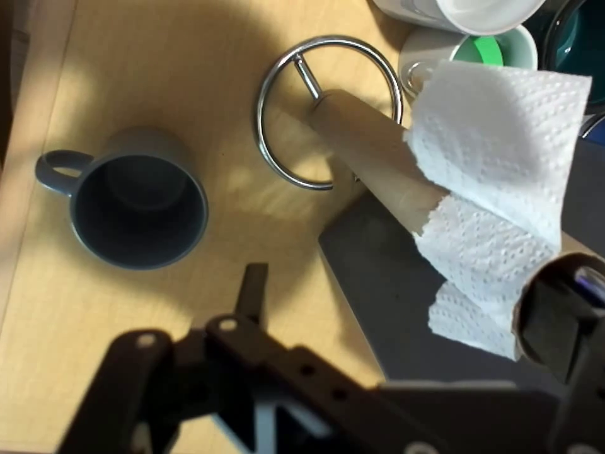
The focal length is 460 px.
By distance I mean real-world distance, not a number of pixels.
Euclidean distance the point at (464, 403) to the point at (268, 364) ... 3.9 centimeters
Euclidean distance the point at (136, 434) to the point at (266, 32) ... 34.8 centimeters
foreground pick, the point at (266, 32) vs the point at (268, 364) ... the point at (268, 364)
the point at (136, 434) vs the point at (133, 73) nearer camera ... the point at (136, 434)
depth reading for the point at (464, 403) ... 9.1 centimeters
